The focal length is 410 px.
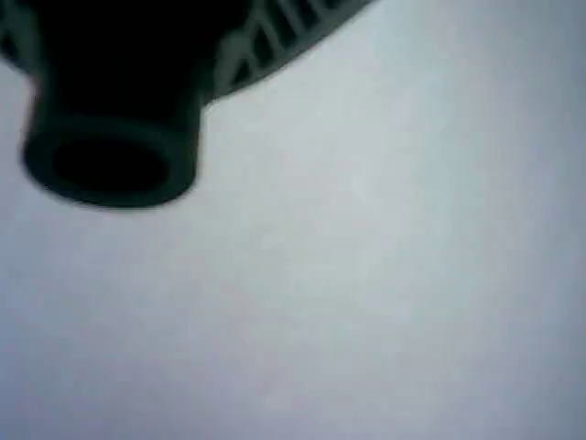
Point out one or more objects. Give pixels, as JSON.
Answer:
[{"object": "black sleeve", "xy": [110, 156]}]

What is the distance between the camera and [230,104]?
0.267 meters
